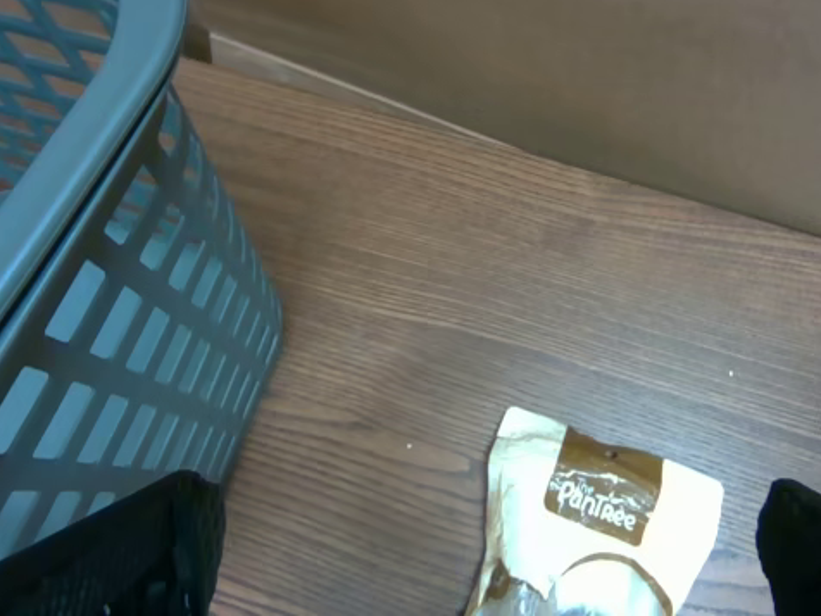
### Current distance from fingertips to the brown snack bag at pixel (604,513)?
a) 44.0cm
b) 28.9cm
b

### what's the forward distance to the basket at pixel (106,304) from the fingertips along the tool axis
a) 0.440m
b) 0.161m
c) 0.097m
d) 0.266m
c

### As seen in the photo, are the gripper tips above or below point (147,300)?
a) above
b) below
b

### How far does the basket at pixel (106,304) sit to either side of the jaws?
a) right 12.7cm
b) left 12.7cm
b

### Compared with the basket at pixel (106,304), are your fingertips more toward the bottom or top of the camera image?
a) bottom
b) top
a

